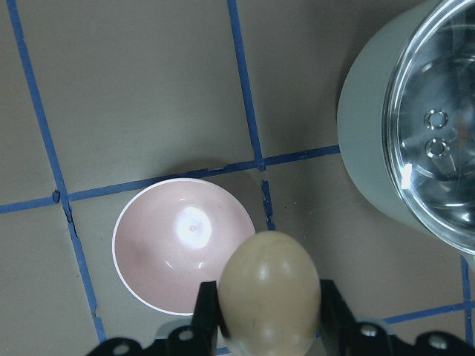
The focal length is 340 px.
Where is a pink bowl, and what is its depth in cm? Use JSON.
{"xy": [180, 229], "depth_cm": 41.0}
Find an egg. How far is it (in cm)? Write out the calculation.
Location: (269, 297)
Edges: (218, 293), (320, 293)
Apparent size = 320 - 218 = 102 px
True size ~ 4.3 cm
Distance from the camera = focal length * true size / apparent size = 340 * 4.3 / 102 = 14.3 cm
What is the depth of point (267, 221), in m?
0.42
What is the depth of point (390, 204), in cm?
31.6
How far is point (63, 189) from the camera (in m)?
0.41
